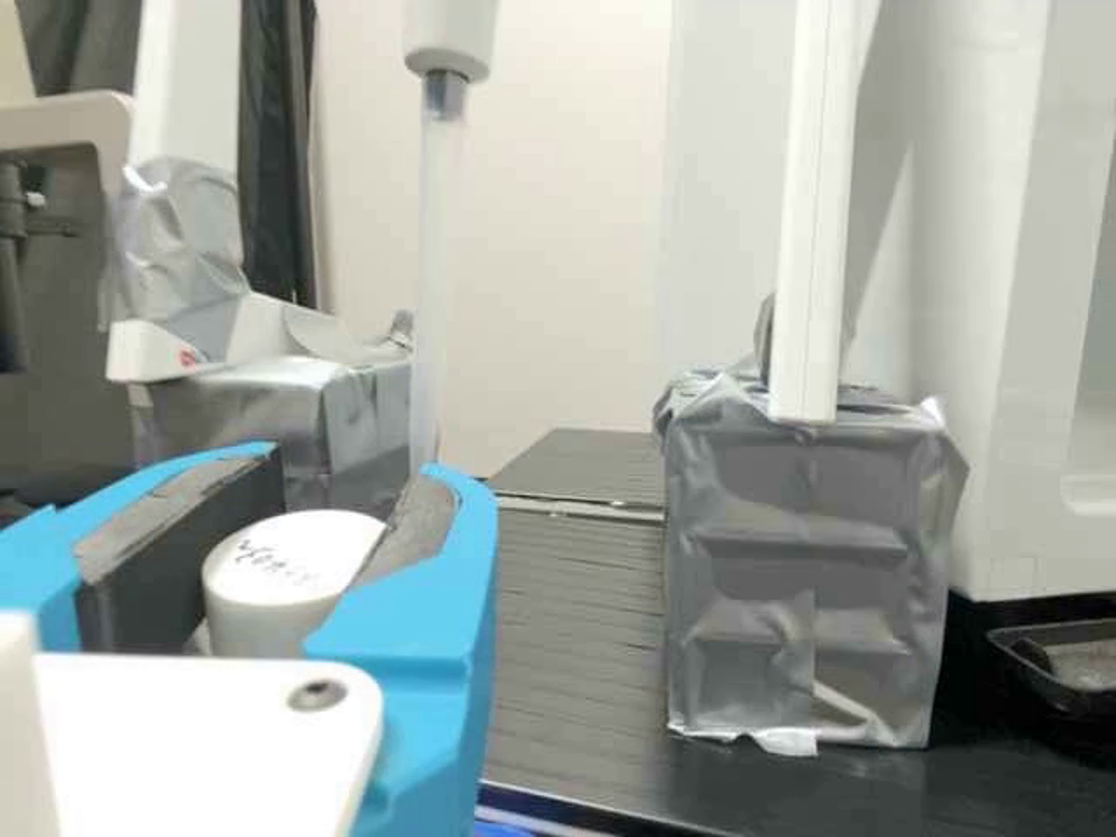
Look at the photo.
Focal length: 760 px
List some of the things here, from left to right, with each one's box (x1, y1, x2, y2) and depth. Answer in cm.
white machine: [0, 0, 131, 373], 35.9 cm
silver tape-wrapped block: [129, 340, 410, 516], 31.6 cm
clear plastic tube: [410, 71, 467, 476], 27.6 cm
silver tape-wrapped block: [654, 370, 968, 746], 24.7 cm
white machine: [663, 0, 1116, 602], 28.9 cm
black plastic tray: [987, 619, 1116, 718], 25.0 cm

